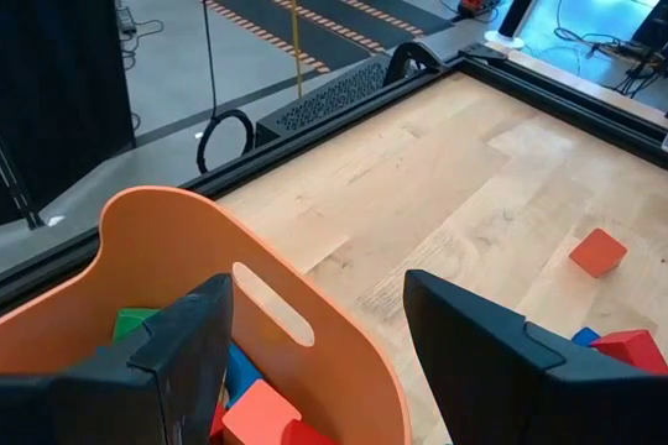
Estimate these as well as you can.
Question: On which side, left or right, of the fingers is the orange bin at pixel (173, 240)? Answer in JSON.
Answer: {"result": "left"}

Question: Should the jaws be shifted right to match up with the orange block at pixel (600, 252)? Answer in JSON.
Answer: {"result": true}

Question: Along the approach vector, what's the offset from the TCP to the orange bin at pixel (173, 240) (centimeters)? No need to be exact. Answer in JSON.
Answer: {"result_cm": 12}

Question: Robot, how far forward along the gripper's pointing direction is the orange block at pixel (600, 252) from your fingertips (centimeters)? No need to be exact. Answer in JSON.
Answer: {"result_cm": 24}

